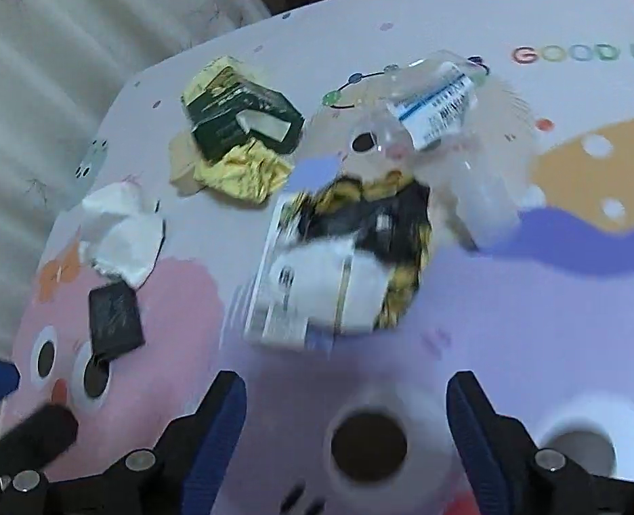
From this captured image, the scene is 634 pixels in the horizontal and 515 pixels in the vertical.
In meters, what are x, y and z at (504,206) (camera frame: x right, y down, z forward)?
(0.092, -0.026, 0.190)

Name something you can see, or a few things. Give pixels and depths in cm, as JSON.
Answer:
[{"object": "carton", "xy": [276, 280], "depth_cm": 19.6}]

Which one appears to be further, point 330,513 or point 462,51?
point 462,51

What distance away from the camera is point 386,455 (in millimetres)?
182

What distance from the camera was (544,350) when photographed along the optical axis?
168 millimetres

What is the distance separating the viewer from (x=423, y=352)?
0.196m

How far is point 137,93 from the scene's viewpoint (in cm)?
51.4

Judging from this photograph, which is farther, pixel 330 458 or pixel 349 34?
pixel 349 34

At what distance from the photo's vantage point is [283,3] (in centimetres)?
119.5

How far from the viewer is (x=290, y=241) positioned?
186 millimetres

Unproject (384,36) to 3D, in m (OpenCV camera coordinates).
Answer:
(0.055, -0.192, 0.320)

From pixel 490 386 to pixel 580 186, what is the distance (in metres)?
0.119

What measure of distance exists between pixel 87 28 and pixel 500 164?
67.2 centimetres

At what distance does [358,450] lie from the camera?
0.620 ft

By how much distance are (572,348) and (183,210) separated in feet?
0.975

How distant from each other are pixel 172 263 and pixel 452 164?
216 mm

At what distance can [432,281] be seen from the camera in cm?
21.0

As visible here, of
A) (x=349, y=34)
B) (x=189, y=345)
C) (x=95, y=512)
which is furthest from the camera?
(x=349, y=34)
